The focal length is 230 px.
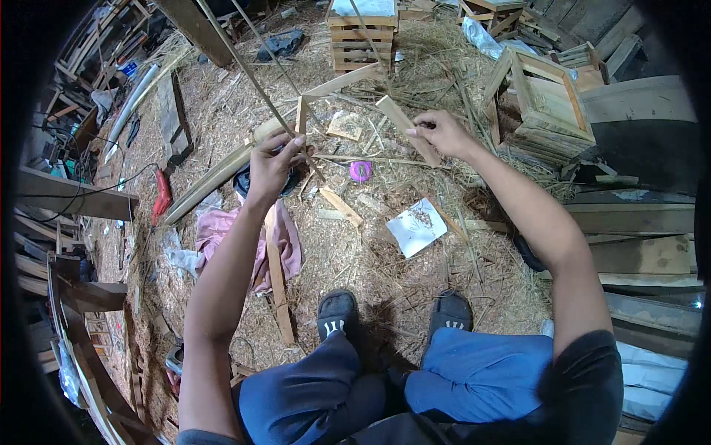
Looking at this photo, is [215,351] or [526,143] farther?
[526,143]

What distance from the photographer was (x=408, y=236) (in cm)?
58.7

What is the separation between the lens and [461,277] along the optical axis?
0.575 meters

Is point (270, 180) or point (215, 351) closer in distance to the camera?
point (215, 351)

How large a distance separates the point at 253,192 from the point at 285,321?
0.412 meters

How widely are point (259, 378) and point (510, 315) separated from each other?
25.23 inches

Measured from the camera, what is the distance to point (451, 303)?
0.554 meters

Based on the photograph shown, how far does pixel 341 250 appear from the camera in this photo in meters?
0.619

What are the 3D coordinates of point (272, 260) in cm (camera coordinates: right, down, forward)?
(-25.7, 8.8, 60.4)

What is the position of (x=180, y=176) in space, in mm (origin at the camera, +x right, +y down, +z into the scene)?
(-763, -219, 698)

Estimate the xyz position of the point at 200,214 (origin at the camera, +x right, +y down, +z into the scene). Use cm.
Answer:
(-55.7, -4.9, 63.4)

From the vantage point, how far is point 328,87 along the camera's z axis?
465mm

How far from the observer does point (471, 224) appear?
588mm

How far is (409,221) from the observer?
588 millimetres

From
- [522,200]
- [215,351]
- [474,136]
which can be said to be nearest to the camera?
[215,351]

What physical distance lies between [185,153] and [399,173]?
2.800 feet

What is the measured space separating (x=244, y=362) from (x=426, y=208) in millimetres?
755

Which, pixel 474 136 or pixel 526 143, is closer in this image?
pixel 526 143

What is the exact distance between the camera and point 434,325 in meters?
0.553

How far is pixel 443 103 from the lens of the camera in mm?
669

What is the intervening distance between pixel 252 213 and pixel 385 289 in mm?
400

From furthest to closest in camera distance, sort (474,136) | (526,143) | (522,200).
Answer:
(474,136) > (526,143) > (522,200)

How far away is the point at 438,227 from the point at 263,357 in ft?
2.165
